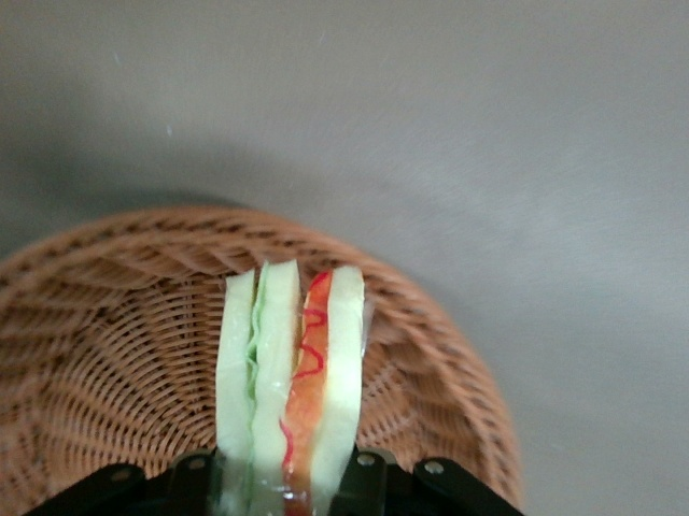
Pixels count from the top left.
depth at point (129, 89)	20.7 cm
estimated depth of point (322, 152)	21.3 cm
basket (x, y)	(97, 355)
the sandwich seen at (287, 377) distance from viewpoint	12.7 cm
